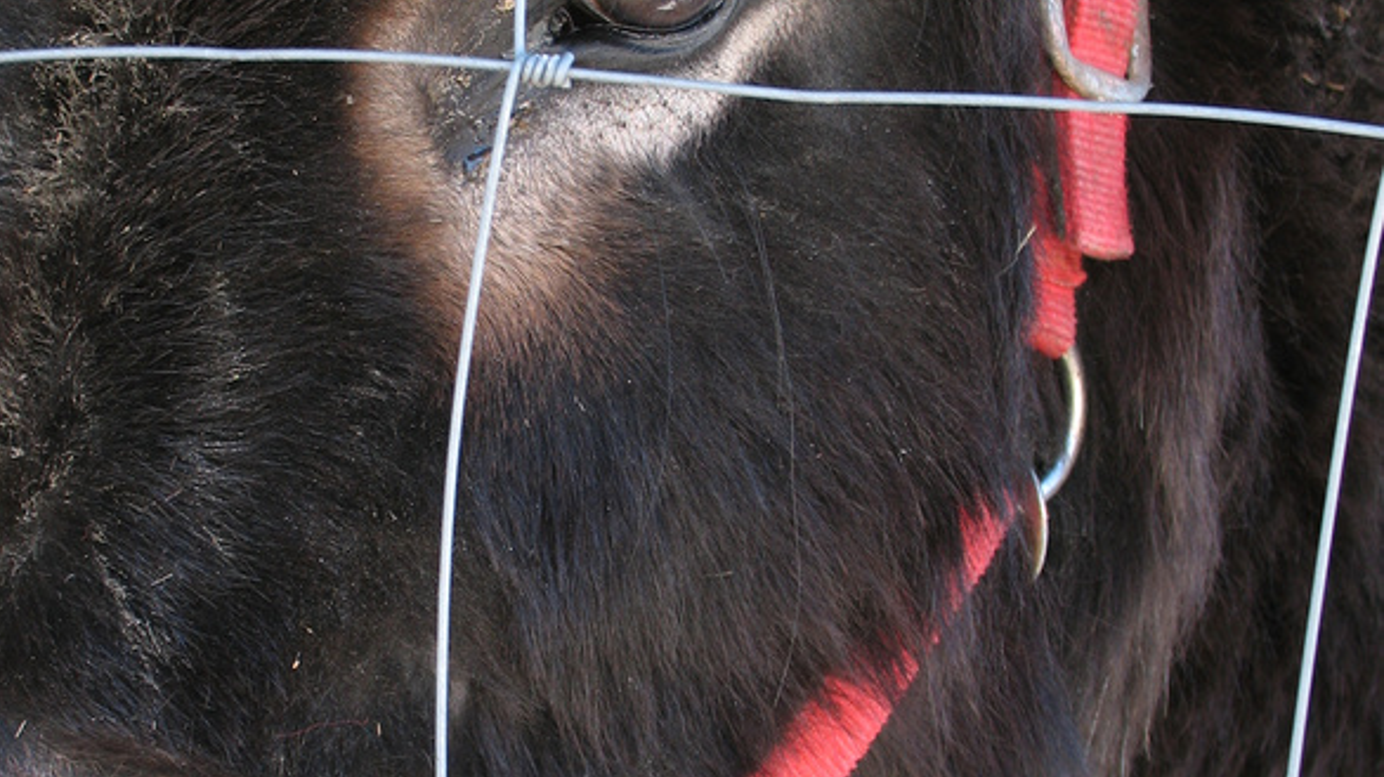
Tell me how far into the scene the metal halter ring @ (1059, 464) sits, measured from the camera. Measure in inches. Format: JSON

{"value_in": 21.4}

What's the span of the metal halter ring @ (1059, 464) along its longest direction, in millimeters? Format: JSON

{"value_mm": 48}

